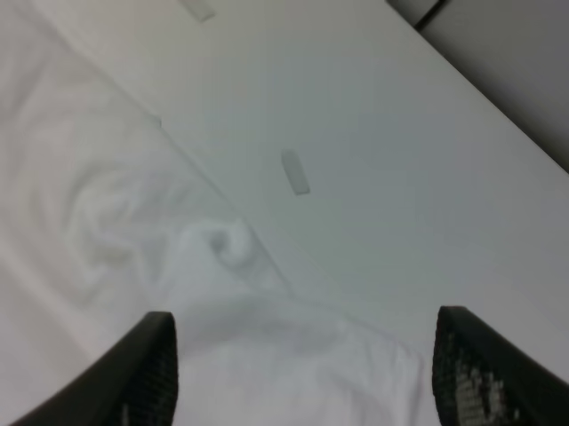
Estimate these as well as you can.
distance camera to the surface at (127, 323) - 292 mm.
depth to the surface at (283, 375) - 316 mm.
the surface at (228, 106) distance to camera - 346 mm.
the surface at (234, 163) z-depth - 338 mm.
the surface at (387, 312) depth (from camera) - 352 mm.
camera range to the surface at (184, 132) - 330 mm.
